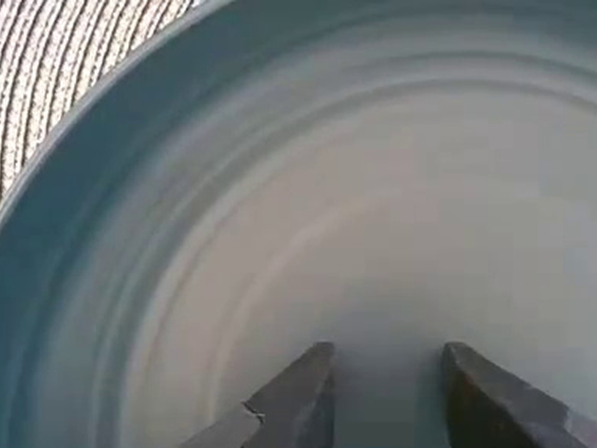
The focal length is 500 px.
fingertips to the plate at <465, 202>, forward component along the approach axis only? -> 2.2 cm
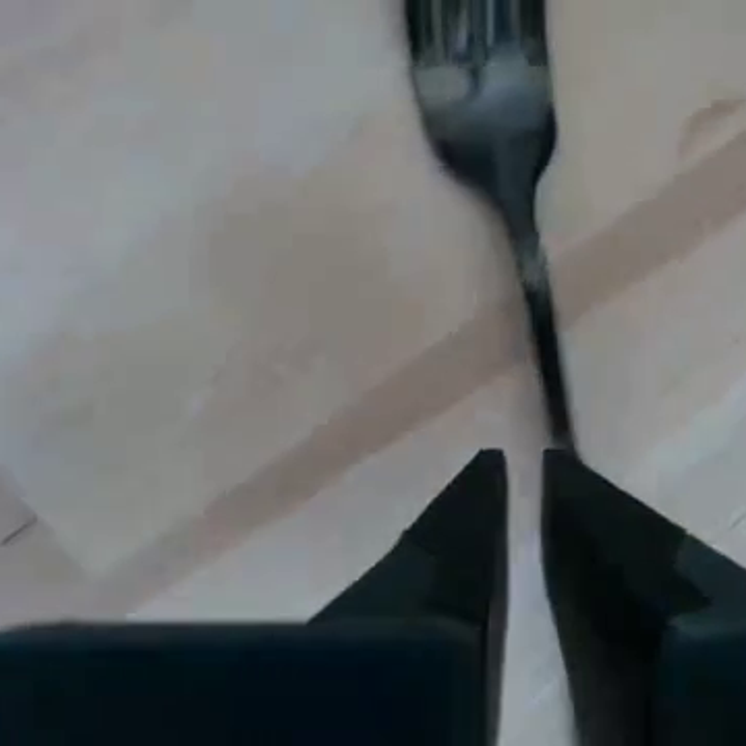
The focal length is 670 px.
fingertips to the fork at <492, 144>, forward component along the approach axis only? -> 3.7 cm
